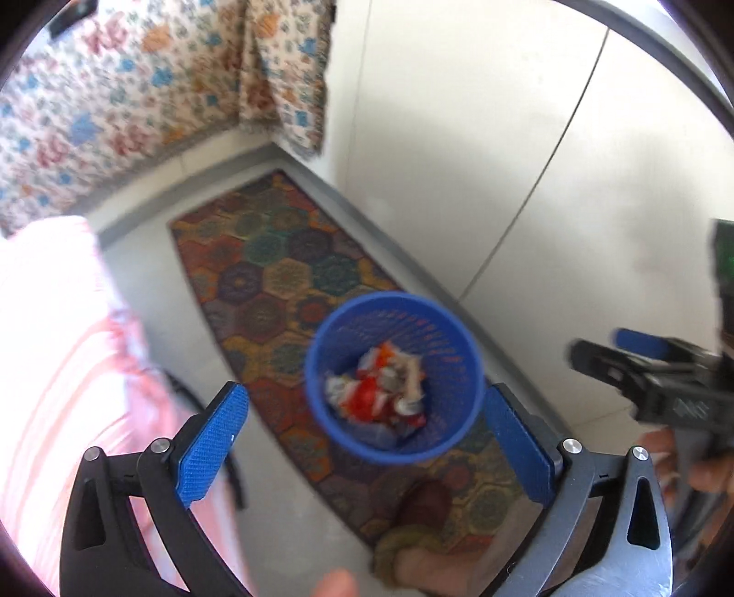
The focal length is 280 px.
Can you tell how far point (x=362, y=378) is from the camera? 50.2 cm
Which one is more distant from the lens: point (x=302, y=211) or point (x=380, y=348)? point (x=302, y=211)
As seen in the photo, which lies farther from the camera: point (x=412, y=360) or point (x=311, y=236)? point (x=311, y=236)
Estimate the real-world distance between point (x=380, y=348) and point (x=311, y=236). 44.8 cm
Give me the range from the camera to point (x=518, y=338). 52.4 cm
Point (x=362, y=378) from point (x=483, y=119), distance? 47.5 cm
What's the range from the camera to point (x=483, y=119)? 33.0 cm
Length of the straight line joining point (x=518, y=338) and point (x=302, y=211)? 71.7 cm
